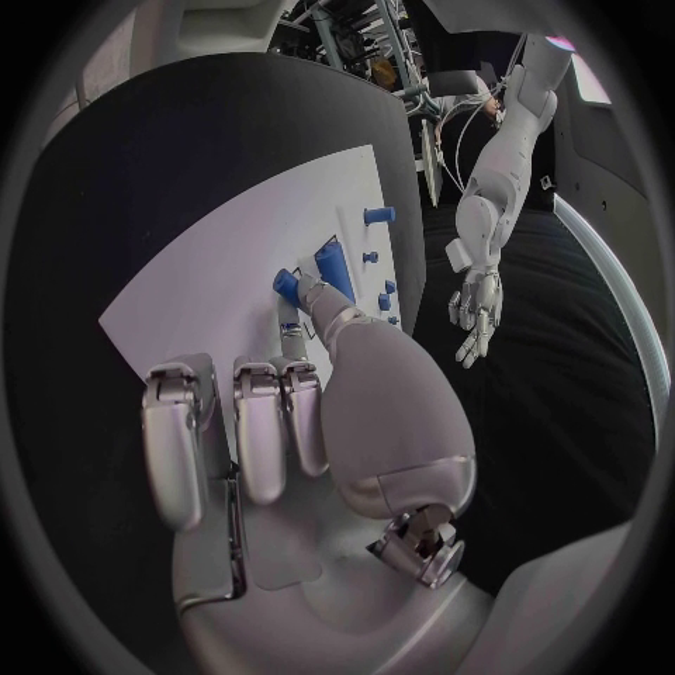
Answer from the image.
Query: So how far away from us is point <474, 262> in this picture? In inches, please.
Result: Looks like 11.7 inches.
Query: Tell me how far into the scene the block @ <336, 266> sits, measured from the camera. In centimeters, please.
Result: It's 17.5 centimeters away.
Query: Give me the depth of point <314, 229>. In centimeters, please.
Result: 18.6 centimeters or so.
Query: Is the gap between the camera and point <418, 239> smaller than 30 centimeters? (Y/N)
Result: N
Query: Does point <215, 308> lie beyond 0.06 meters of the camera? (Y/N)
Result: Y
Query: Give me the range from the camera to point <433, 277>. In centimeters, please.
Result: I'd say 121.8 centimeters.
